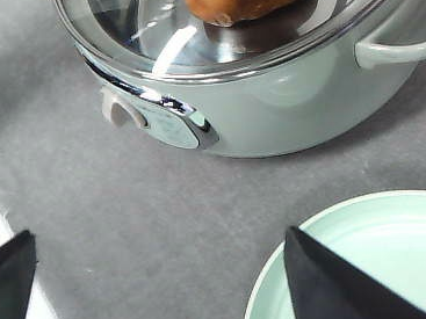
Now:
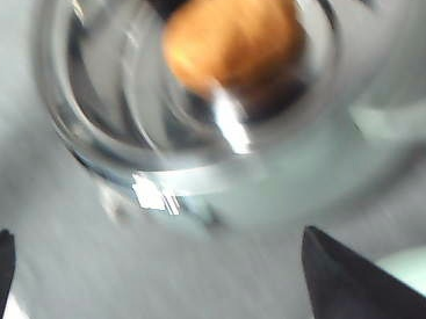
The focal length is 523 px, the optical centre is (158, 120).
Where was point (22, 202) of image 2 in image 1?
[16, 118]
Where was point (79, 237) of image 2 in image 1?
[68, 155]
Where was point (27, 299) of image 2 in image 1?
[8, 208]
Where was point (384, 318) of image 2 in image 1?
on the gripper
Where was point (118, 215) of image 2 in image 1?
[117, 120]
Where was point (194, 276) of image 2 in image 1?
[174, 199]
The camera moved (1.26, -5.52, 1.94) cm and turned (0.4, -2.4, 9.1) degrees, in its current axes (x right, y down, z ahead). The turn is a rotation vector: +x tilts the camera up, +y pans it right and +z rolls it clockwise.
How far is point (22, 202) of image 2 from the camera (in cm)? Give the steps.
In image 1: (16, 118)
Lens distortion: small
Corrected for the turn = (16, 118) rotated by (-0.4, 2.4, -9.1) degrees = (41, 142)
Shift in y = 142 − 202 = -60 px
Pixels from centre = 142 − 120 = 22 px
Depth = (focal length × move down − pixels from centre × move ahead) / shift = (523 × (-5.52) − 22 × 1.94) / (-60) = (-2886.96 − 42.68) / (-60) = -2929.64 / (-60) = 48.8 cm
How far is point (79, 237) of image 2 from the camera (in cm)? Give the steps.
In image 1: (68, 155)
Lens distortion: small
Corrected for the turn = (68, 155) rotated by (-0.4, 2.4, -9.1) degrees = (97, 170)
Shift in y = 170 − 237 = -67 px
Pixels from centre = 170 − 120 = 50 px
Depth = (focal length × move down − pixels from centre × move ahead) / shift = (523 × (-5.52) − 50 × 1.94) / (-67) = (-2886.96 − 97) / (-67) = -2983.96 / (-67) = 44.5 cm
